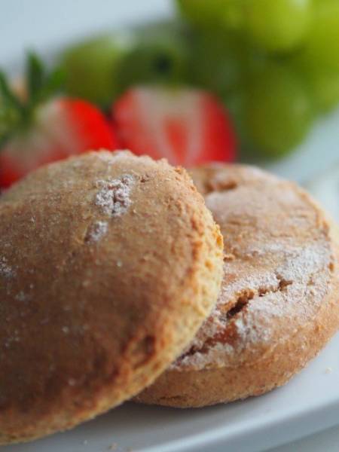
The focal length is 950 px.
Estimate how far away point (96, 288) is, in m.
0.165
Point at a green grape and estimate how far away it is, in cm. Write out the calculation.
Pixel: (277, 110)
Opposite edges: (276, 156), (279, 65)
Apparent span = √((279 − 276)² + (156 − 65)²) = 91 px
Actual span ≈ 2.3 cm
Distance from the camera = focal length × actual span / apparent span = 950 × 2.3 / 91 = 24.0 cm
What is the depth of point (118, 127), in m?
0.248
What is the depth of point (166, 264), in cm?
16.5
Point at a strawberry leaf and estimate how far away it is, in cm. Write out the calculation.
Pixel: (34, 75)
Opposite edges: (34, 53), (34, 100)
Apparent span = 100 − 53 = 47 px
Actual span ≈ 1.2 cm
Distance from the camera = focal length × actual span / apparent span = 950 × 1.2 / 47 = 24.3 cm
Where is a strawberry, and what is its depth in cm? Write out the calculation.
Pixel: (174, 124)
Opposite edges: (112, 111), (234, 139)
Apparent span = √((234 − 112)² + (139 − 111)²) = 125 px
Actual span ≈ 3.2 cm
Distance from the camera = focal length × actual span / apparent span = 950 × 3.2 / 125 = 24.3 cm
